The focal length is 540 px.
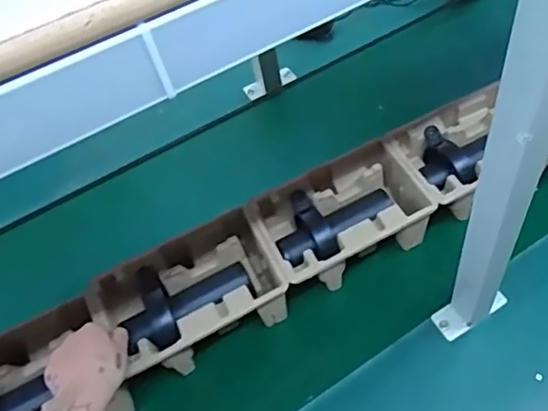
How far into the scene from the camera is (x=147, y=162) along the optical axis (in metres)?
1.010

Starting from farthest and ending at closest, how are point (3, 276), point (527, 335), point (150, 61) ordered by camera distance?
point (3, 276), point (527, 335), point (150, 61)

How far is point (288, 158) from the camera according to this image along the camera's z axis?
3.833 ft

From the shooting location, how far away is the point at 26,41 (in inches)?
8.00

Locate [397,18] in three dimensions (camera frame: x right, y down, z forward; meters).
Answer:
(0.261, -0.394, 1.093)

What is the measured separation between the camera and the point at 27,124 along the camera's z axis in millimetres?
230

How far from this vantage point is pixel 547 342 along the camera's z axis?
27.42 inches

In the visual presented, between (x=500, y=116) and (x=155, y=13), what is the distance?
11.56 inches

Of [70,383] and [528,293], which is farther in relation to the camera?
[528,293]

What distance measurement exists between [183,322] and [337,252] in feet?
0.682

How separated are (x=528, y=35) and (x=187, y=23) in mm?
241

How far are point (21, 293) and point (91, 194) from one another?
0.791 feet

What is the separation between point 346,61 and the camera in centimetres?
109.2

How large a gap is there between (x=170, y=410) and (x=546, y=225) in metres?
0.591

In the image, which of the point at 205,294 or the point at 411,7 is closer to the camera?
the point at 205,294

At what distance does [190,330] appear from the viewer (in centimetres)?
68.3

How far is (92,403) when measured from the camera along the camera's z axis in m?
0.566

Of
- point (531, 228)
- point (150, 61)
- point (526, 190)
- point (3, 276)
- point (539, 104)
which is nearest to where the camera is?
point (150, 61)

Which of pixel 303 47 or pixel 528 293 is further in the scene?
pixel 303 47

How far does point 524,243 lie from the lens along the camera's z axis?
30.61 inches

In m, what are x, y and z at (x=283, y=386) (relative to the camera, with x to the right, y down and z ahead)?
(0.015, 0.238, 0.768)

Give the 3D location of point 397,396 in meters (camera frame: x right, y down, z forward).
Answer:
(0.155, 0.233, 0.699)

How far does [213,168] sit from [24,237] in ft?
1.153
